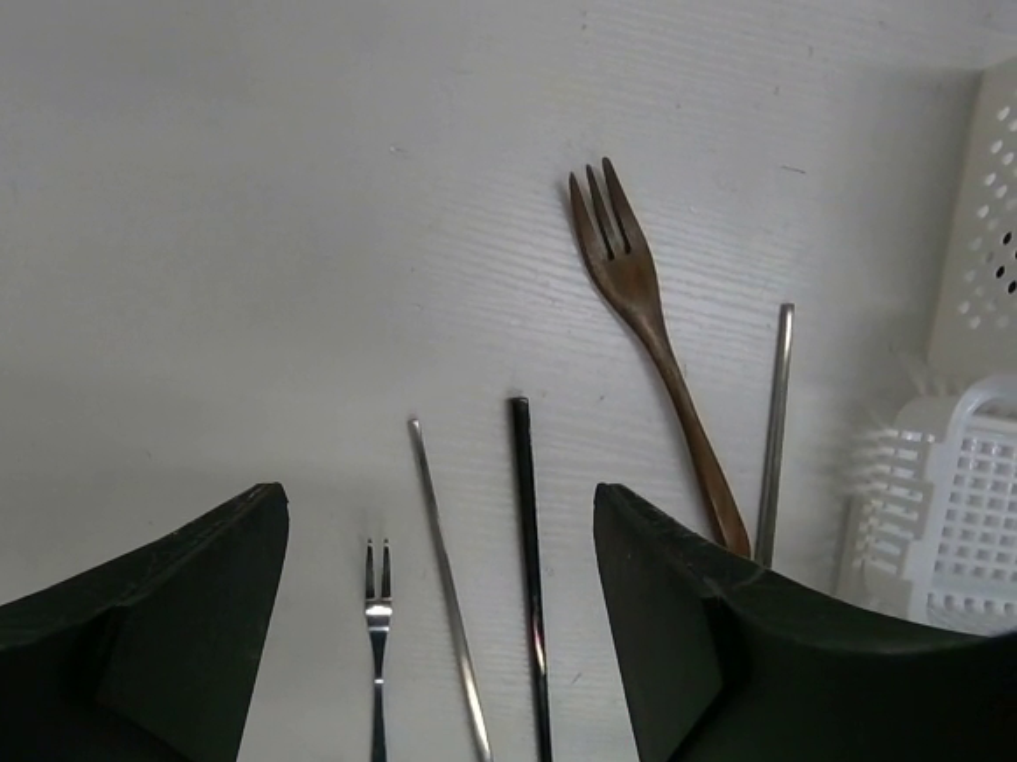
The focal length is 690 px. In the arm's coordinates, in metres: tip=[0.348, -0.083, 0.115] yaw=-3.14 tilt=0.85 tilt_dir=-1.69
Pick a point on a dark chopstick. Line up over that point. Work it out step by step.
Dark chopstick: at (520, 409)
Where the gripper would land: (409, 453)
Error right in the image ≈ 0.040 m
Error up in the image ≈ 0.017 m
Image right, in the arm's axes = (cos(yaw), sin(yaw)) = (cos(-3.14), sin(-3.14)) = (-1.000, -0.002)
Image up, in the arm's axes = (-sin(yaw), cos(yaw)) = (0.002, -1.000)
Move = error right · image right + error up · image up = 0.040 · (-1.000, -0.002) + 0.017 · (0.002, -1.000) = (-0.040, -0.017) m
Goal = tip + move = (0.348, -0.083) + (-0.040, -0.017) = (0.308, -0.100) m
Distance to move = √((-0.040)² + (-0.017)²) = 0.043 m
Lined up already (within 0.02 m)? 0.043 ≥ 0.02, so no
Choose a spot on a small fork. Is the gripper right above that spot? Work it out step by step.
Small fork: at (377, 605)
Where the gripper would land: (409, 453)
Error right in the image ≈ -0.013 m
Error up in the image ≈ -0.056 m
Image right, in the arm's axes = (cos(yaw), sin(yaw)) = (cos(-3.14), sin(-3.14)) = (-1.000, -0.002)
Image up, in the arm's axes = (-sin(yaw), cos(yaw)) = (0.002, -1.000)
Move = error right · image right + error up · image up = -0.013 · (-1.000, -0.002) + (-0.056) · (0.002, -1.000) = (0.013, 0.056) m
Goal = tip + move = (0.348, -0.083) + (0.013, 0.056) = (0.361, -0.027) m
Distance to move = √(0.013² + 0.056²) = 0.057 m
Lined up (within 0.02 m)? 0.057 ≥ 0.02, so no
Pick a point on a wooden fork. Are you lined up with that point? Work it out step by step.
Wooden fork: at (615, 247)
Where the gripper would land: (409, 453)
Error right in the image ≈ 0.075 m
Error up in the image ≈ 0.076 m
Image right, in the arm's axes = (cos(yaw), sin(yaw)) = (cos(-3.14), sin(-3.14)) = (-1.000, -0.002)
Image up, in the arm's axes = (-sin(yaw), cos(yaw)) = (0.002, -1.000)
Move = error right · image right + error up · image up = 0.075 · (-1.000, -0.002) + 0.076 · (0.002, -1.000) = (-0.075, -0.076) m
Goal = tip + move = (0.348, -0.083) + (-0.075, -0.076) = (0.273, -0.159) m
Distance to move = √((-0.075)² + (-0.076)²) = 0.107 m
Lined up (within 0.02 m)? 0.107 ≥ 0.02, so no
